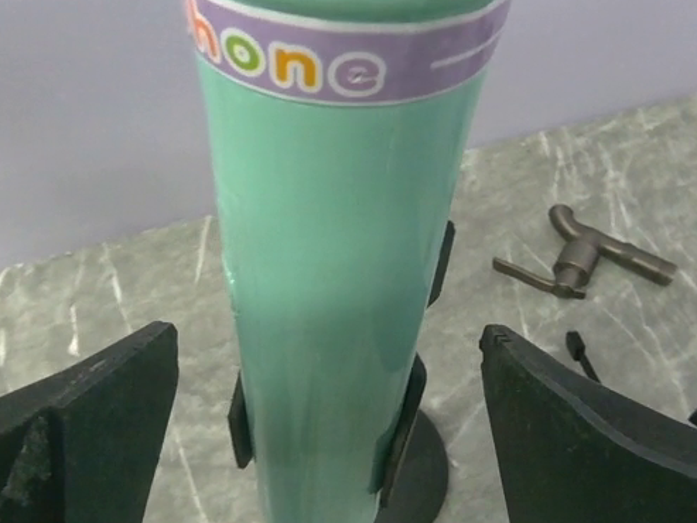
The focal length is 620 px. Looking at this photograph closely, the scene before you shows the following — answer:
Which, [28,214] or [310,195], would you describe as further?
[28,214]

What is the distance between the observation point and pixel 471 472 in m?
0.432

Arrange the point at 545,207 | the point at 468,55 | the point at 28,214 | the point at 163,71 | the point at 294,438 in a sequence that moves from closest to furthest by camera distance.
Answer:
the point at 468,55 → the point at 294,438 → the point at 163,71 → the point at 28,214 → the point at 545,207

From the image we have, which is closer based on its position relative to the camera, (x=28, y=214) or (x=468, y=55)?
(x=468, y=55)

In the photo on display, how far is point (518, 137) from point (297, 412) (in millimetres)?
499

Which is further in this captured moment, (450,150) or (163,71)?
(163,71)

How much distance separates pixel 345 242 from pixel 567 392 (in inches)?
1.81

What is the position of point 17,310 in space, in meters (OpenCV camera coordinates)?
(-0.273, 0.040, 0.504)

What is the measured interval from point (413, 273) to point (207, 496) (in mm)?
395

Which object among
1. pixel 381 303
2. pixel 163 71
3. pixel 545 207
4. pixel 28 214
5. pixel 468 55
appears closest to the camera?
pixel 468 55

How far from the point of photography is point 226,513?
426 mm

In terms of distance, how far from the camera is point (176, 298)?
1.647 feet

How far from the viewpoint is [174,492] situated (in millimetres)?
434

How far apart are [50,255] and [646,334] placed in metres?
0.494

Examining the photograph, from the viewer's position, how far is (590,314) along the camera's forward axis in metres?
0.482

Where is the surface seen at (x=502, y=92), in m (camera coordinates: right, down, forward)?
(0.127, -0.140, 0.506)

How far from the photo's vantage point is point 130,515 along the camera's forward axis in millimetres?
119

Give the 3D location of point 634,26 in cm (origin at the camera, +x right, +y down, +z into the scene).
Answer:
(22.3, -18.4, 47.5)

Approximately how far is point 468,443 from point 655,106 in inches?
14.40

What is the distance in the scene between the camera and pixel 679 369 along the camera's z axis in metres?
0.459

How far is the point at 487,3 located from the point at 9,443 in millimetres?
77

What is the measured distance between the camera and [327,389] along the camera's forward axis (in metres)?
0.106

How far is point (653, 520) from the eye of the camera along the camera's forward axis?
2.50 inches
